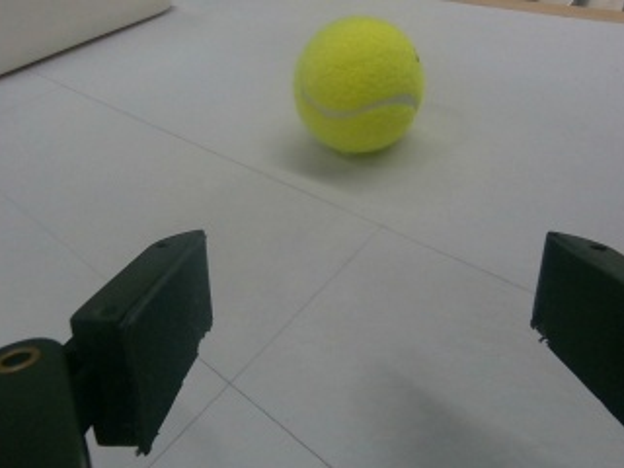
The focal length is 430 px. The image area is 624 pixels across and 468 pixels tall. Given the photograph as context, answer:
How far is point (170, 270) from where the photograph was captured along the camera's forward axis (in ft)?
0.26

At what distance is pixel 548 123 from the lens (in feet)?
0.77

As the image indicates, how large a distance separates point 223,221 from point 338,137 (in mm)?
69

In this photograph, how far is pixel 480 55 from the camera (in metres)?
0.31

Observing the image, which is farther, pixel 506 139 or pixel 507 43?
pixel 507 43

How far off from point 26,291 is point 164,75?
216 millimetres

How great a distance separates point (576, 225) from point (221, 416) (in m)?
0.16

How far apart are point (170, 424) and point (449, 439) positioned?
3.39 inches

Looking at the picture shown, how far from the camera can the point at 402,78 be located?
0.19 metres

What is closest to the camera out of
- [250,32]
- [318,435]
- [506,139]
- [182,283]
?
[182,283]

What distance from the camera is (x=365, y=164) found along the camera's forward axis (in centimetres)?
22.5

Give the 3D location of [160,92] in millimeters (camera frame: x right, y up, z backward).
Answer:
(-111, 104, -317)

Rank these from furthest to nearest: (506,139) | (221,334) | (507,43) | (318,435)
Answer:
(507,43), (506,139), (221,334), (318,435)

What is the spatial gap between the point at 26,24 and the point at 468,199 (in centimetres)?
37.6

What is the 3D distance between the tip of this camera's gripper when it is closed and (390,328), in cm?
5.0

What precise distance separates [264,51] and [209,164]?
0.16 m

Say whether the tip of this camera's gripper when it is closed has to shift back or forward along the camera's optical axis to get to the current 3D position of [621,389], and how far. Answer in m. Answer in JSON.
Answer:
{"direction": "back", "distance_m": 0.040}

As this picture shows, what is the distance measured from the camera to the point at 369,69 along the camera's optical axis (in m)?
0.19

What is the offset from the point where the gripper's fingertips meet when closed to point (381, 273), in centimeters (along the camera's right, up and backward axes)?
(1.4, -1.0, -5.8)

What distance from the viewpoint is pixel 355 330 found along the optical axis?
153mm

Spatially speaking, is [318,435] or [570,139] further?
[570,139]

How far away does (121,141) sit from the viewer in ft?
0.89

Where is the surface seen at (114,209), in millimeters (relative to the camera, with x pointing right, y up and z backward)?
(-101, 12, -221)

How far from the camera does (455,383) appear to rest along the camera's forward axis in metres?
0.13

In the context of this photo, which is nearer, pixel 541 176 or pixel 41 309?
pixel 41 309

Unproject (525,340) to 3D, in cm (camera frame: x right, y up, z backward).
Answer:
(7.3, -3.7, -14.2)

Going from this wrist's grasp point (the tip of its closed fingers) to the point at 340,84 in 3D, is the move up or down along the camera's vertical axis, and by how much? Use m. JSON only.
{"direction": "up", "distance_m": 0.073}
